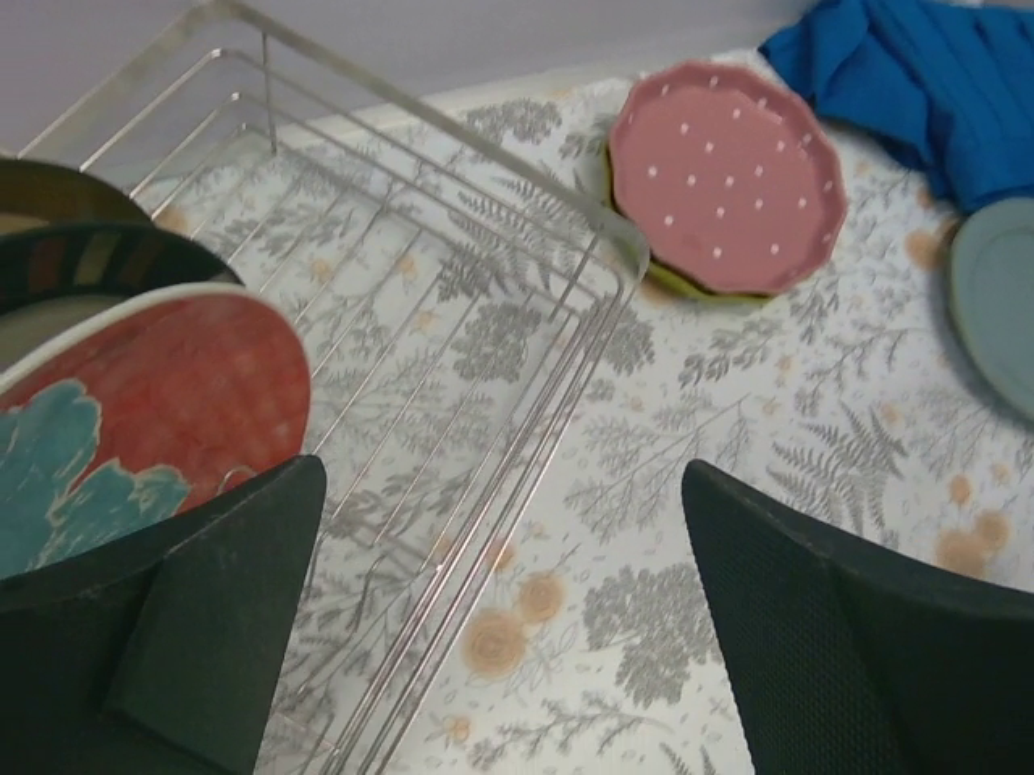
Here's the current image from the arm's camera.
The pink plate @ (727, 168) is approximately 7.5 inches in width.
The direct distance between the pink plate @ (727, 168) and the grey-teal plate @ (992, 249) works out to 10.5 inches.
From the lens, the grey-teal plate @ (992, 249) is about 21.7 inches away.
